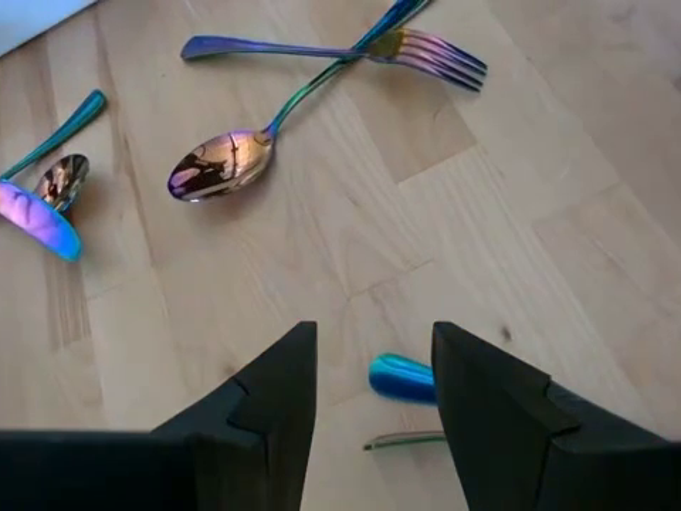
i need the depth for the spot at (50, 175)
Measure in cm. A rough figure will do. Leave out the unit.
28
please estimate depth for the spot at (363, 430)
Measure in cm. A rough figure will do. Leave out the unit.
20
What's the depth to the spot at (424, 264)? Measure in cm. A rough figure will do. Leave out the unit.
22
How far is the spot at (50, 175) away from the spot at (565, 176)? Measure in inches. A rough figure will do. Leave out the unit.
12
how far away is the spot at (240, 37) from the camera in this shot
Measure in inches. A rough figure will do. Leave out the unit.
12
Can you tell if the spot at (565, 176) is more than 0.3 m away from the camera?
No
